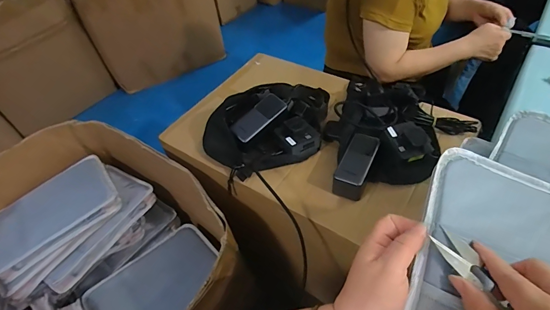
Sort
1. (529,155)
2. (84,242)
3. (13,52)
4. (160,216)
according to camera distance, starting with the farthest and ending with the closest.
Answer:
(13,52)
(160,216)
(84,242)
(529,155)

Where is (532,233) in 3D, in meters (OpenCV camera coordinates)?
(0.250, 0.076, 0.318)

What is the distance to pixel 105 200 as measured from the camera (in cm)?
76.8

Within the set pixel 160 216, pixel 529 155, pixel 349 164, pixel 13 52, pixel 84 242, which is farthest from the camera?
pixel 13 52

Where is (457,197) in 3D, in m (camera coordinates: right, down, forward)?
(0.173, 0.041, 0.312)

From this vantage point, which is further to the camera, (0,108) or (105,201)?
(0,108)

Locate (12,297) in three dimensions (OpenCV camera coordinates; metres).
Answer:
(-0.554, 0.300, 0.692)

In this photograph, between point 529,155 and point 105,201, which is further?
point 105,201

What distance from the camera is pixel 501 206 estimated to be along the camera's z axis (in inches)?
12.70

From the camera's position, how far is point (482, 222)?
0.313 meters

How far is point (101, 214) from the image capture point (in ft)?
2.528

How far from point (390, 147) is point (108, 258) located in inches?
28.50

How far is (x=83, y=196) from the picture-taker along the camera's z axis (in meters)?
0.773

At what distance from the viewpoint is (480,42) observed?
795mm

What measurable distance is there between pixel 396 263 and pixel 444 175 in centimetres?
10.0

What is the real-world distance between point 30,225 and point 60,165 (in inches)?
6.93

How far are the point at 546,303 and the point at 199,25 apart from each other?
2039 millimetres

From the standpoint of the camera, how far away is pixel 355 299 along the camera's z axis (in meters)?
0.284

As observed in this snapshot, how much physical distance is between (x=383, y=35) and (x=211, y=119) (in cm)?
47.1

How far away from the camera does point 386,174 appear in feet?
2.036

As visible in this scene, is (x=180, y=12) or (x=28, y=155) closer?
(x=28, y=155)

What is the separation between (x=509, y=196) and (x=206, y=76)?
6.729 ft

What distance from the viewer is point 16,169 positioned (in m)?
0.818
